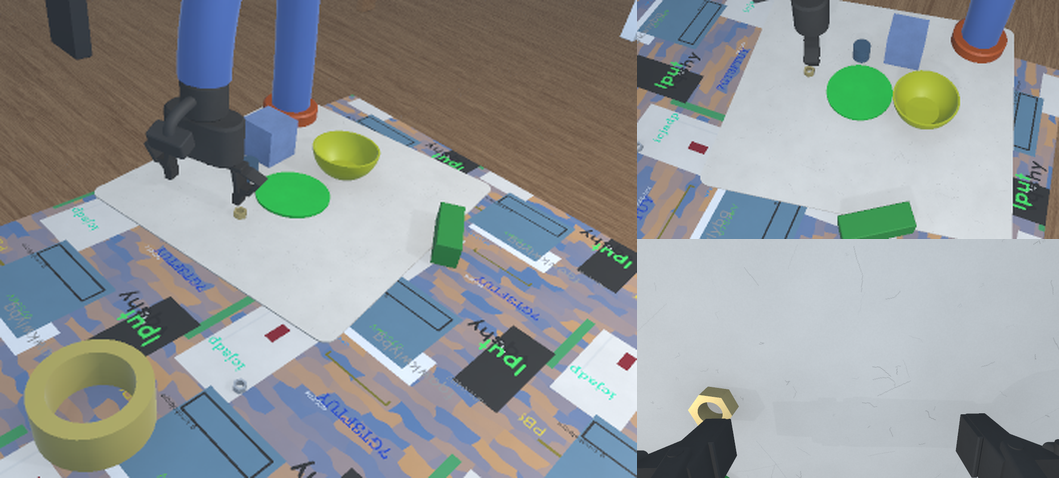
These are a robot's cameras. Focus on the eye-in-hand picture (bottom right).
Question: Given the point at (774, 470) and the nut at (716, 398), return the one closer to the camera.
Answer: The nut at (716, 398).

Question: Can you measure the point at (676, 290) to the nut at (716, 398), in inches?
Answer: 2 in.

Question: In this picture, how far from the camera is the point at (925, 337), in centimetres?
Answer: 12 cm.

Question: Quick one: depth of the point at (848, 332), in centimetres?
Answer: 12 cm.

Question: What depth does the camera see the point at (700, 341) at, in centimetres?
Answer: 12 cm.

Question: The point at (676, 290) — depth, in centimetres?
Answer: 11 cm.

